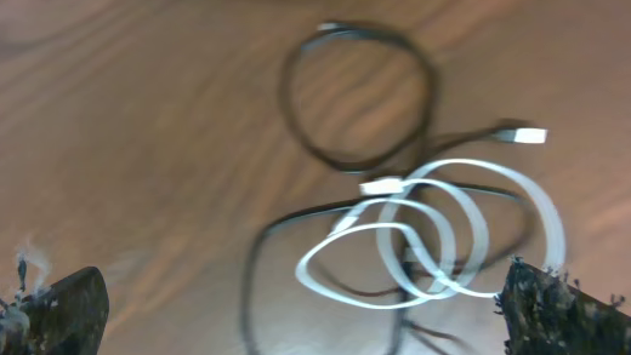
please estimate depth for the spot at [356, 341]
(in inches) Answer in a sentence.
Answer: Seen from the camera, the spot at [356, 341] lies at a depth of 13.1 in.
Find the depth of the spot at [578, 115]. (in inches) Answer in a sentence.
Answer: In camera coordinates, the spot at [578, 115] has a depth of 12.8 in.
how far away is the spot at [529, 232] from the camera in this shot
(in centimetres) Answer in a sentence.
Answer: The spot at [529, 232] is at a depth of 32.7 cm.
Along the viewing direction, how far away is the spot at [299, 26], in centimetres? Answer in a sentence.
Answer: The spot at [299, 26] lies at roughly 33.4 cm from the camera.
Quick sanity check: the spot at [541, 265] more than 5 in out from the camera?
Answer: yep
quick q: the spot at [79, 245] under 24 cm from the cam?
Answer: nope
